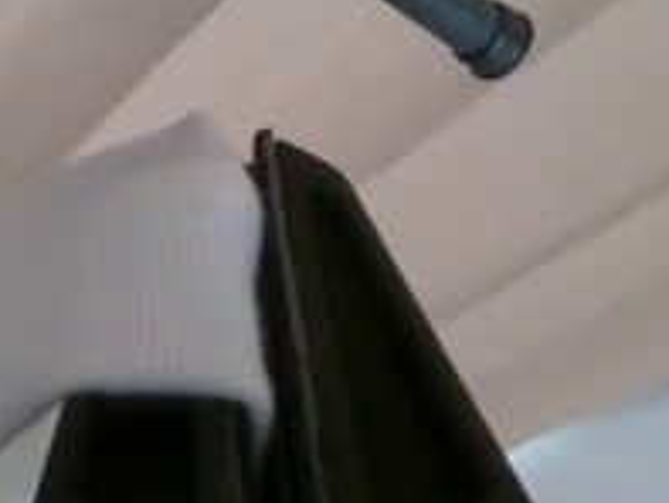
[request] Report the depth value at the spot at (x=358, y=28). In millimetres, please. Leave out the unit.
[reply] 715
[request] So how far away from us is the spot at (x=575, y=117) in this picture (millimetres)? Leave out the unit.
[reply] 798
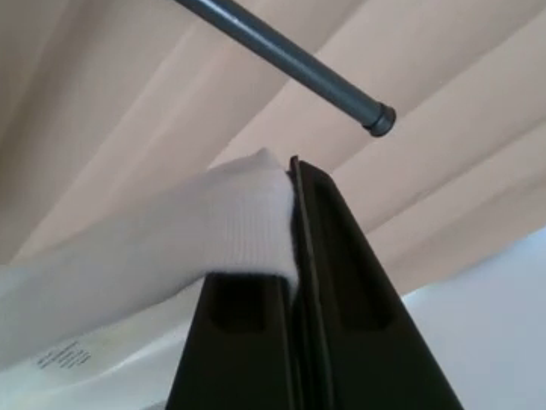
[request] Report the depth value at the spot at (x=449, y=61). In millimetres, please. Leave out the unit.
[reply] 651
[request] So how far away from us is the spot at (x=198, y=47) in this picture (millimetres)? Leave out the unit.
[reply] 623
